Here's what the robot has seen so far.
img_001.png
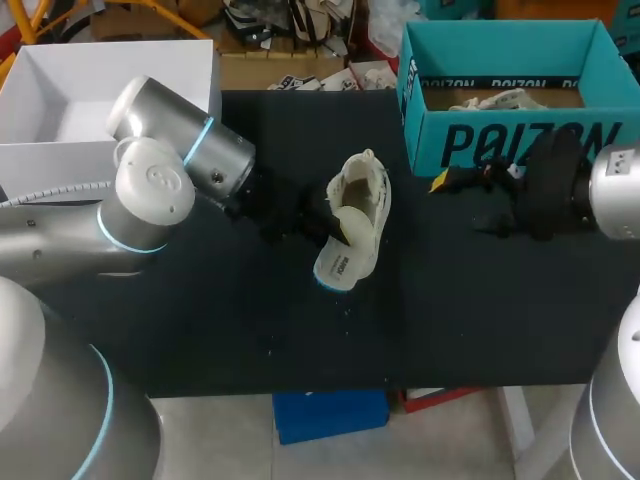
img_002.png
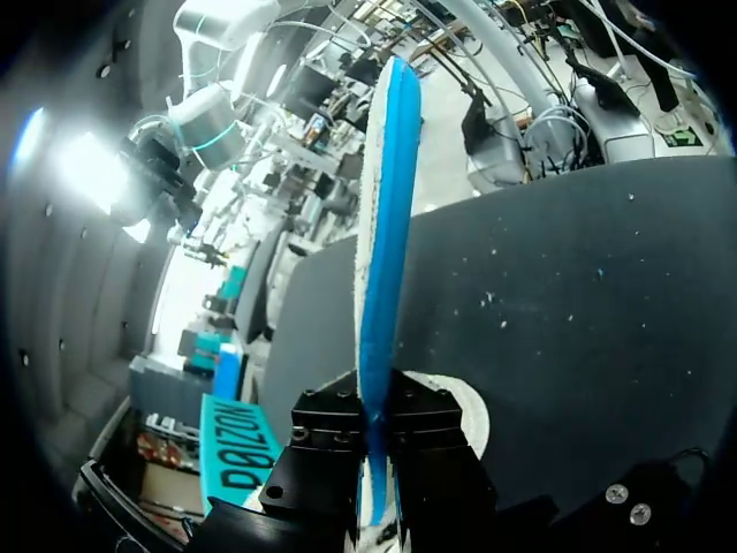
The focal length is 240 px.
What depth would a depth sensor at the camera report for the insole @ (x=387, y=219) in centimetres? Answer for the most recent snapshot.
The camera is separated from the insole @ (x=387, y=219) by 6.0 centimeters.

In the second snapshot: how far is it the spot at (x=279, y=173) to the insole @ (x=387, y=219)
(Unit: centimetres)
Straight-line distance, the spot at (x=279, y=173) to the insole @ (x=387, y=219): 376.0 centimeters.

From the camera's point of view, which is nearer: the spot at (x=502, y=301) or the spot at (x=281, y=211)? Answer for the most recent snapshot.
Measured from the camera, the closer of the spot at (x=502, y=301) and the spot at (x=281, y=211) is the spot at (x=502, y=301).

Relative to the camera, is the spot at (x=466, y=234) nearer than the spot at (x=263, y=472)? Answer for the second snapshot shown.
Yes

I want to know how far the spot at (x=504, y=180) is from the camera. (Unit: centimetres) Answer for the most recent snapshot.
In camera coordinates, the spot at (x=504, y=180) has a depth of 77.3 centimeters.

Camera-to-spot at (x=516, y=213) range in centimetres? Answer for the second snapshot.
The camera is separated from the spot at (x=516, y=213) by 16.9 centimeters.

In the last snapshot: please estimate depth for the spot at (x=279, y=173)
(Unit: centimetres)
Relative to the camera, the spot at (x=279, y=173) sits at a depth of 314.8 centimeters.

